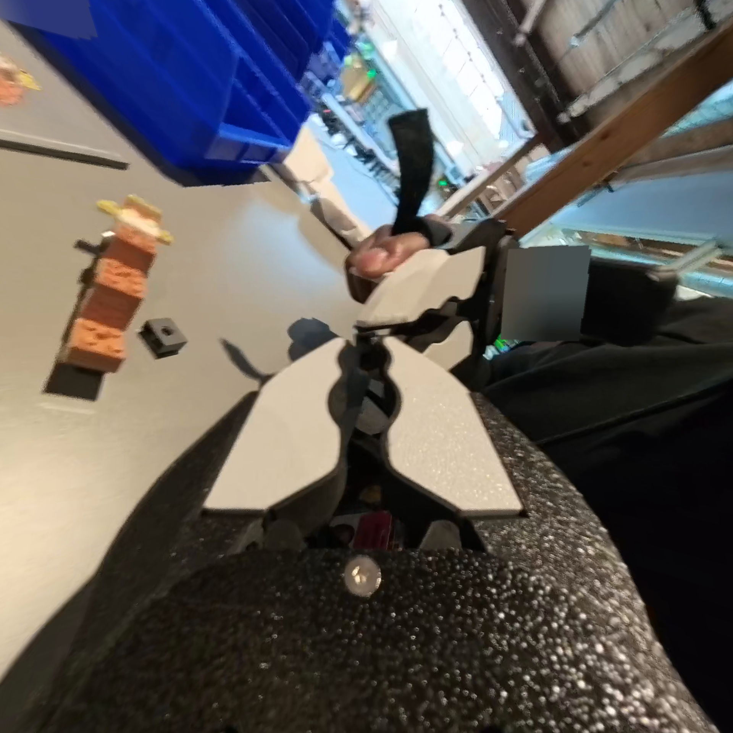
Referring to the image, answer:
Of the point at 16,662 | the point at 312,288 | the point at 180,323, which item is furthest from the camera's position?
the point at 312,288

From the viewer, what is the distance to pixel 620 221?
348.8 centimetres

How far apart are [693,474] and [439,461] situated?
0.22 m

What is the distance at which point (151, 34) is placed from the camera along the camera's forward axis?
0.22m

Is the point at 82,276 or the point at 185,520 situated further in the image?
the point at 82,276

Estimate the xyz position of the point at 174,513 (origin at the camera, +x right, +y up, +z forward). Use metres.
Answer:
(-0.038, -0.029, 0.061)

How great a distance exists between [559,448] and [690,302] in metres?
0.22

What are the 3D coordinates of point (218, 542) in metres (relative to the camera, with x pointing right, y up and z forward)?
(-0.027, -0.033, 0.057)

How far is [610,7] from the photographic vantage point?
312.7cm

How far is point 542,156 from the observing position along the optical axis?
16.106 ft

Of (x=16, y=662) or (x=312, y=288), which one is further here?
(x=312, y=288)

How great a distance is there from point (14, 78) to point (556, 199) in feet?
5.76

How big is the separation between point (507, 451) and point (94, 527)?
13.5cm

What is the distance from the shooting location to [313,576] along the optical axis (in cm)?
4.9

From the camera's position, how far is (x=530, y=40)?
4.33m

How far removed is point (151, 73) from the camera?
0.23 m

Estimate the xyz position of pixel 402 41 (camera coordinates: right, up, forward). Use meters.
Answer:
(0.577, 5.138, 4.866)

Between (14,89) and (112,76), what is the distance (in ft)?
0.28

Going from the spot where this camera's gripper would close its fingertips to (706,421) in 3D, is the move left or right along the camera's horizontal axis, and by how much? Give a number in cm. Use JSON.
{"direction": "right", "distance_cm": 22.3}

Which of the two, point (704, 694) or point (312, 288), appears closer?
point (704, 694)

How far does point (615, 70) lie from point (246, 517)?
5356 millimetres

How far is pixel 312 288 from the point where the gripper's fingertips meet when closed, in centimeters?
22.3

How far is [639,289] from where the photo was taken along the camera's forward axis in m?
0.16

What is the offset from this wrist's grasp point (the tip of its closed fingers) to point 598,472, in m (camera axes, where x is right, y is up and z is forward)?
(0.167, -0.087, 0.078)

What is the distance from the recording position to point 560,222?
4.61 meters

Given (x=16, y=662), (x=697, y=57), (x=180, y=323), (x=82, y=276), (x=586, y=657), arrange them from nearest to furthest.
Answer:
1. (x=586, y=657)
2. (x=16, y=662)
3. (x=82, y=276)
4. (x=180, y=323)
5. (x=697, y=57)

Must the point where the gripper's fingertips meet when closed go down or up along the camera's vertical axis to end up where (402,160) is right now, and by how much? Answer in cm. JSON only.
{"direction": "up", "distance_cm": 9.2}
